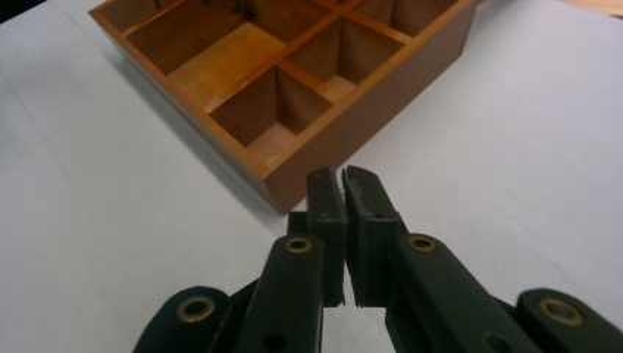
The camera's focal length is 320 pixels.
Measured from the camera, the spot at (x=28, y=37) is 37 centimeters away.
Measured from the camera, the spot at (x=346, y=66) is 26 centimeters away.
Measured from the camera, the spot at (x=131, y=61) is 27 centimeters away.
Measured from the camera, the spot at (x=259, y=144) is 24 centimeters away.
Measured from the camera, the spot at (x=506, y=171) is 20 centimeters away.
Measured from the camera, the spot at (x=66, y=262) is 22 centimeters away.
